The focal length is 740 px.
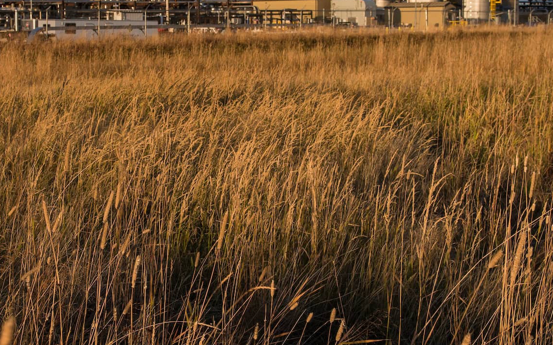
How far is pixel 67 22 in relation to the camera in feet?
99.5

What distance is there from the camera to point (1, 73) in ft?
42.5

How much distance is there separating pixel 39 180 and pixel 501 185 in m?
3.64

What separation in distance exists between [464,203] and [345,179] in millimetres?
873

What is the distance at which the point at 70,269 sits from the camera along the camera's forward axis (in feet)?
9.81

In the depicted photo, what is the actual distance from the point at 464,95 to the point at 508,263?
6.66m

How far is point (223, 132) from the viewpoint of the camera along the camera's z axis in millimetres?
6576

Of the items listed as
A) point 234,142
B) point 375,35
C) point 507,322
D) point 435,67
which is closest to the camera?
point 507,322

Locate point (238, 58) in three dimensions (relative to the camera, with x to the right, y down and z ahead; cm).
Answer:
(-87, -260, 1684)

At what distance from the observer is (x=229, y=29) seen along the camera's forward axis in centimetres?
3106

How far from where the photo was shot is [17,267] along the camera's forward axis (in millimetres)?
3323

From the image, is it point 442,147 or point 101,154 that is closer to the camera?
point 101,154

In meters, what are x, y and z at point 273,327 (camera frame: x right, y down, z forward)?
(-0.02, 0.67, 3.23)

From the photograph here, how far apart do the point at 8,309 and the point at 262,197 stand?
2.32m

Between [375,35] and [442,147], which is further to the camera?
[375,35]

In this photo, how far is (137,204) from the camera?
369 centimetres

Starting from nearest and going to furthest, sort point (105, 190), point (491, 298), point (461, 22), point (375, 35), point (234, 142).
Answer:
point (491, 298) < point (105, 190) < point (234, 142) < point (375, 35) < point (461, 22)

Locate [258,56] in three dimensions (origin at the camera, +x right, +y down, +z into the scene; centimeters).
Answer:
(-44, -269, 1715)

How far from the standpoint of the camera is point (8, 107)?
8075 millimetres

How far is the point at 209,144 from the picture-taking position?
5821mm

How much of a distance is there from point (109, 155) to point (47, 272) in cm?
269

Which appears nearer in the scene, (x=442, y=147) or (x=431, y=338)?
(x=431, y=338)

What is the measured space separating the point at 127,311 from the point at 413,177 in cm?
364
